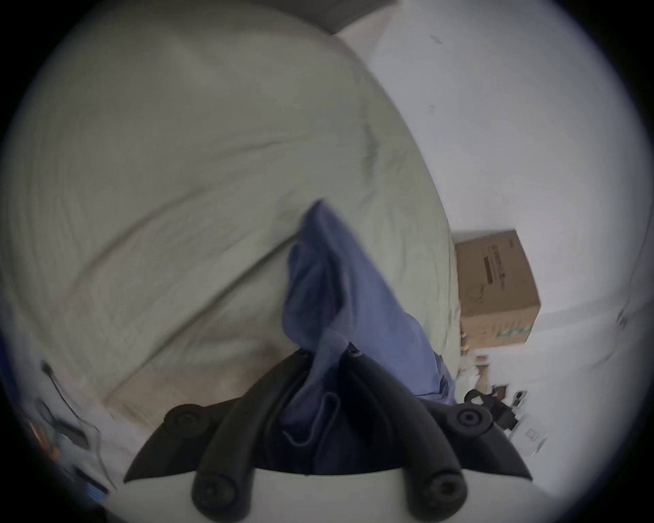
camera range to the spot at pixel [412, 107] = 69.6cm
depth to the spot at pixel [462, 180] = 87.2cm
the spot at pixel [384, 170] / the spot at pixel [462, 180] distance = 96.3cm
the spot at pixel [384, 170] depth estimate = 27.4cm
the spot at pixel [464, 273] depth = 103.2cm
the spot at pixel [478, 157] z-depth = 72.9cm
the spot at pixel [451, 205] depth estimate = 101.8cm
